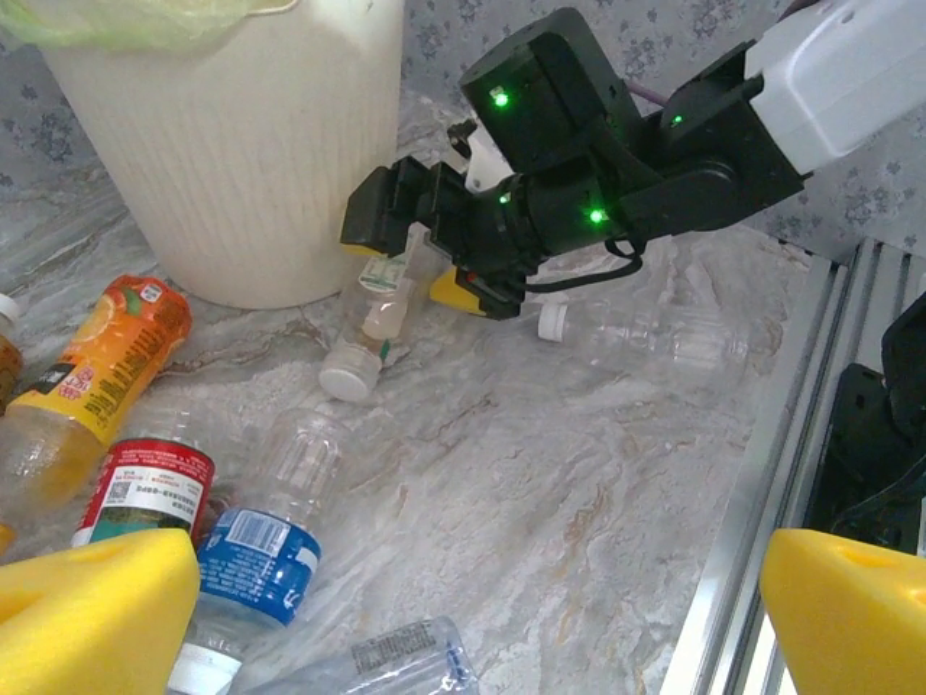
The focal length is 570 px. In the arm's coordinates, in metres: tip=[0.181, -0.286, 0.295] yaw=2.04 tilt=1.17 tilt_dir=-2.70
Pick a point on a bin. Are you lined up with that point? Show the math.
Bin: pixel (246, 145)
Spot straight below the gripper: below the picture
Error right in the picture ~ -0.139 m
Error up in the picture ~ 0.296 m
Picture right, in the arm's axes = (cos(yaw), sin(yaw)) = (cos(2.04), sin(2.04)) = (-0.452, 0.892)
Picture up, in the arm's axes = (-sin(yaw), cos(yaw)) = (-0.892, -0.452)
Move = error right * picture right + error up * picture up = -0.139 * (-0.452, 0.892) + 0.296 * (-0.892, -0.452) = (-0.201, -0.258) m
Goal = tip + move = (0.181, -0.286) + (-0.201, -0.258) = (-0.020, -0.544) m
Distance to move = sqrt((-0.201)**2 + (-0.258)**2) = 0.327 m
Lined up (within 0.02 m)? 0.327 >= 0.02, so no
